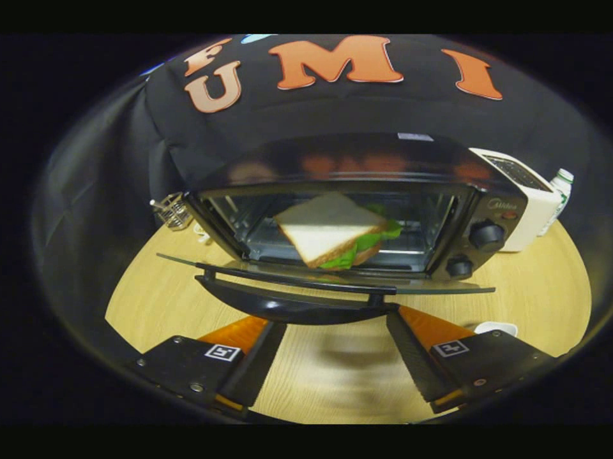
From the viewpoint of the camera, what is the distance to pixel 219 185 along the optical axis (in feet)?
0.755

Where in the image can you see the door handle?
(297, 306)

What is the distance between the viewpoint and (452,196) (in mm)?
161

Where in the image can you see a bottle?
(560, 188)

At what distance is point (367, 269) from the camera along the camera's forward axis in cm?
27.3

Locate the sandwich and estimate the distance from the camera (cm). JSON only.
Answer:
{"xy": [335, 233], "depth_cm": 24.8}

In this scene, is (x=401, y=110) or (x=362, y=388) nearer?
(x=362, y=388)

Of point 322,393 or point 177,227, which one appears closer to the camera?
point 322,393

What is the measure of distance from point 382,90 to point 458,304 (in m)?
0.544

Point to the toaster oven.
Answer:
[354,211]

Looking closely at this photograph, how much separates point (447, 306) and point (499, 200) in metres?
0.179

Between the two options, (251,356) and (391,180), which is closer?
(251,356)

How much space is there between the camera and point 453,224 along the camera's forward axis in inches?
6.53

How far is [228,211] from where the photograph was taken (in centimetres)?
29.6

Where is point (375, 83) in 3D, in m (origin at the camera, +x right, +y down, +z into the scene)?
(0.148, -0.418, 0.370)

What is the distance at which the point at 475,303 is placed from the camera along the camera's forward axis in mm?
200

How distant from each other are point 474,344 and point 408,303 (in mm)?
201

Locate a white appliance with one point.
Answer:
(527,211)

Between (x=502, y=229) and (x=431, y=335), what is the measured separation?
153 mm

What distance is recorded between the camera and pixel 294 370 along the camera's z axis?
0.205m

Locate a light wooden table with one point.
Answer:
(527, 299)

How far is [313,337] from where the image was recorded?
9.32 inches

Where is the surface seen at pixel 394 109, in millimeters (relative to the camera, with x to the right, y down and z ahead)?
(206, -355, 411)
